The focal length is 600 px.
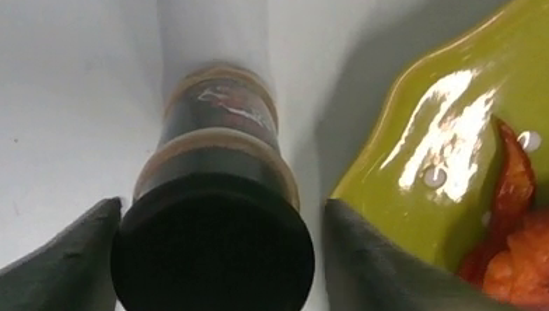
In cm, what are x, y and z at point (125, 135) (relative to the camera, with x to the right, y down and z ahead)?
(-5.4, -0.7, 21.6)

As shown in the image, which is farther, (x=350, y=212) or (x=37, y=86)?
(x=37, y=86)

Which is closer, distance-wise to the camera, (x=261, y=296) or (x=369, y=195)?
(x=261, y=296)

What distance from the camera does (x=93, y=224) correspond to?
0.124 m

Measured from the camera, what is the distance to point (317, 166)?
22.5 cm

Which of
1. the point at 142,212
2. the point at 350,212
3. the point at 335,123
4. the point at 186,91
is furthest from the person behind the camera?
the point at 335,123

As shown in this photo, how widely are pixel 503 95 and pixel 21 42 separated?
0.546 ft

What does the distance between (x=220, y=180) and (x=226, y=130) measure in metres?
0.029

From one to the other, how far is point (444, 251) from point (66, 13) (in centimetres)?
16.1

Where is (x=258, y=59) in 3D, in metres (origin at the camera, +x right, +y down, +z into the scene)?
(-0.006, -0.033, 0.210)

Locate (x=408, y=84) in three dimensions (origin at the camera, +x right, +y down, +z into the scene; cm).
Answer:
(4.2, -2.2, 19.3)

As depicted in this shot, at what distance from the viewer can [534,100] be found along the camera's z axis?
0.212m

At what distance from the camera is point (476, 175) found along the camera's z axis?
220mm

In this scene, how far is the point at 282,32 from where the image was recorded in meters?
0.207

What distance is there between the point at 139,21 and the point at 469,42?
108mm

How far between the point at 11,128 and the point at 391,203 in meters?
0.140

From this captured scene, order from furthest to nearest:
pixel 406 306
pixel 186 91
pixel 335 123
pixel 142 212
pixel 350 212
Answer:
1. pixel 335 123
2. pixel 186 91
3. pixel 350 212
4. pixel 142 212
5. pixel 406 306

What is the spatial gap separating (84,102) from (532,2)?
0.150 meters

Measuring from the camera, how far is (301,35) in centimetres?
20.8

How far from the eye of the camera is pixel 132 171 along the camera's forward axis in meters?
0.221

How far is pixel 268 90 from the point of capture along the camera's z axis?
214mm

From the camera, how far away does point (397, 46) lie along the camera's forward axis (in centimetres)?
21.1

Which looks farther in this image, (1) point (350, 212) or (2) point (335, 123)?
(2) point (335, 123)
